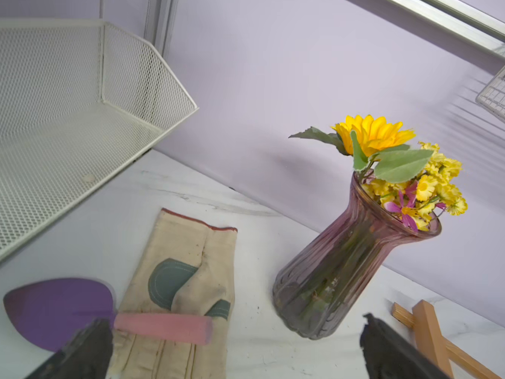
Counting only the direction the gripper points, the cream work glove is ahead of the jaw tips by 18.8 cm.
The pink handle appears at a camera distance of 26.8 cm.
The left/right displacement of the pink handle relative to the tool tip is 7.5 cm to the left.
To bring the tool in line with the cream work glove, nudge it left.
